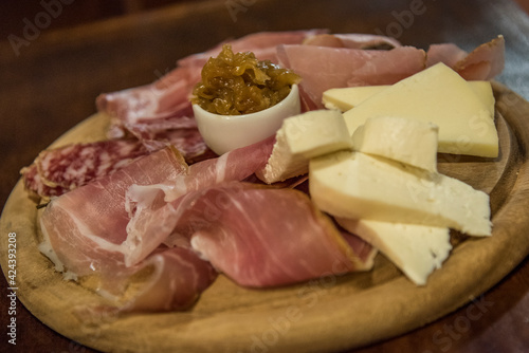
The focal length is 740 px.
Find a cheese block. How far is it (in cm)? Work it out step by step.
Pixel: (396, 193)
Edges: (309, 174), (489, 212)
Size in the image = √((489 - 309)² + (212 - 174)²) = 184 px
Physical size ≈ 9.2 cm
Depth = focal length · physical size / size in the image = 740 · 9.2 / 184 = 37.0 cm
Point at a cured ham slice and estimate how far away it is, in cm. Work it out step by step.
Pixel: (258, 235)
Edges: (154, 211), (370, 260)
Size in the image = √((370 - 154)² + (260 - 211)²) = 221 px
Physical size ≈ 11.3 cm
Depth = focal length · physical size / size in the image = 740 · 11.3 / 221 = 37.8 cm
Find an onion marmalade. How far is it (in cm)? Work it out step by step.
Pixel: (241, 84)
Edges: (194, 88), (299, 79)
Size in the image = √((299 - 194)² + (88 - 79)²) = 105 px
Physical size ≈ 6.3 cm
Depth = focal length · physical size / size in the image = 740 · 6.3 / 105 = 44.4 cm
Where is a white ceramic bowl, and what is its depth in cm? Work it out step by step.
Pixel: (244, 124)
Edges: (202, 136), (299, 108)
Size in the image = √((299 - 202)² + (136 - 108)²) = 101 px
Physical size ≈ 6.1 cm
Depth = focal length · physical size / size in the image = 740 · 6.1 / 101 = 44.7 cm
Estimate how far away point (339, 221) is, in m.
0.383
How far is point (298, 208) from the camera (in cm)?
37.9
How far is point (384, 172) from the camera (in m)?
0.376
